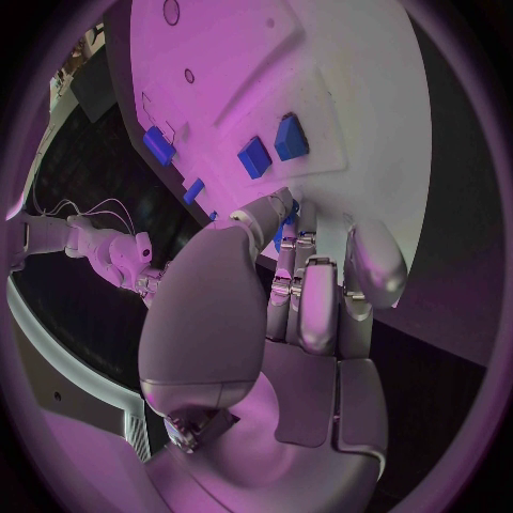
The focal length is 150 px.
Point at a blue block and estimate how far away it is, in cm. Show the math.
Position in the image: (253, 155)
Opposite edges: (247, 144), (263, 171)
Size in pixels = sqrt((263 - 247)**2 + (171 - 144)**2) = 31 px
Physical size ~ 2.1 cm
Distance from the camera = focal length * physical size / size in pixels = 150 * 2.1 / 31 = 10.2 cm
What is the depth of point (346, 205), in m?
0.10
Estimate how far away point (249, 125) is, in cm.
9.5
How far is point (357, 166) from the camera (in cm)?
7.5
